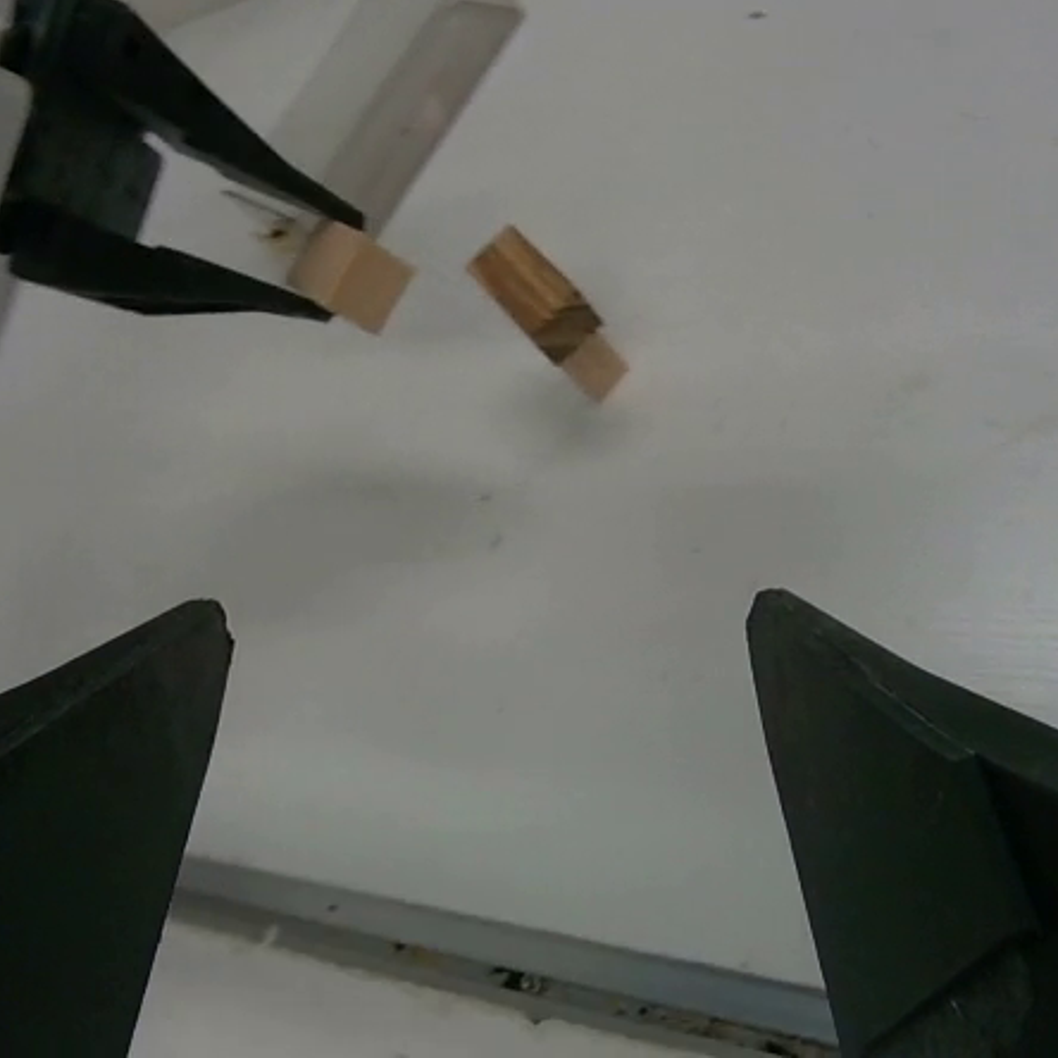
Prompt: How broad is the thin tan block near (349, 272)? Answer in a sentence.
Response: Width-wise, the thin tan block near (349, 272) comes in at 39 mm.

